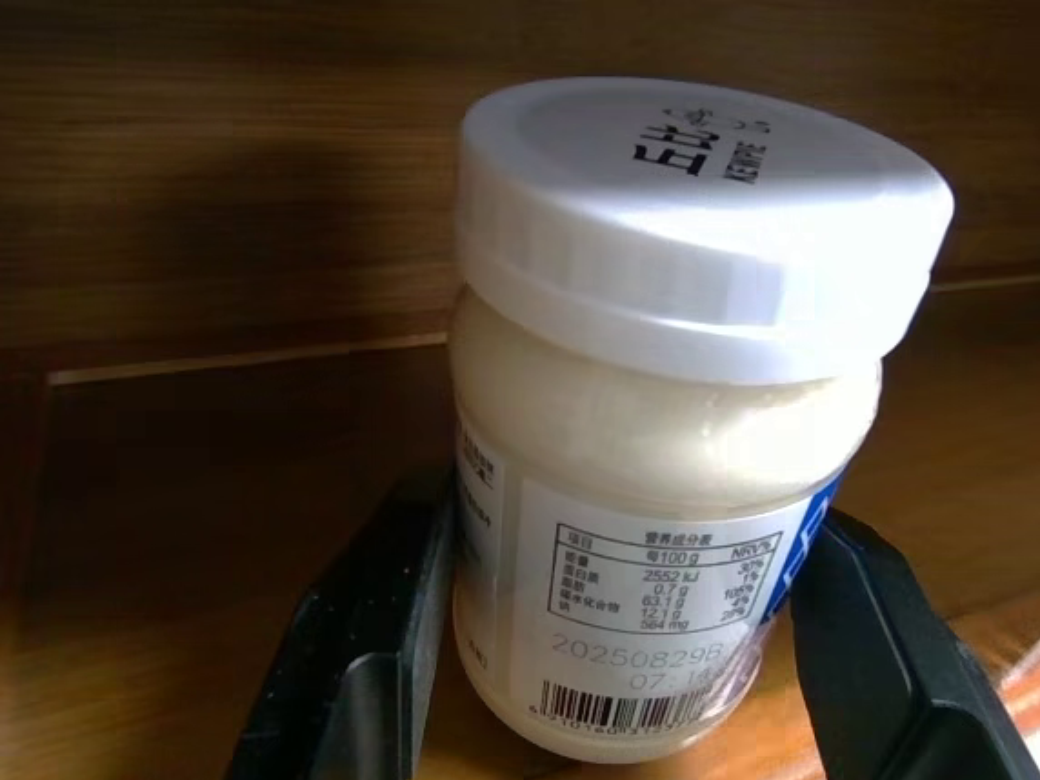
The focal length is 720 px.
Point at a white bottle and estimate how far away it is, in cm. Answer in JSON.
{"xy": [697, 262], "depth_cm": 5.9}
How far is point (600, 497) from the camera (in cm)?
7.3
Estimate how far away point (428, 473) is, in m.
0.097
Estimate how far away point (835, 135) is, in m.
0.084
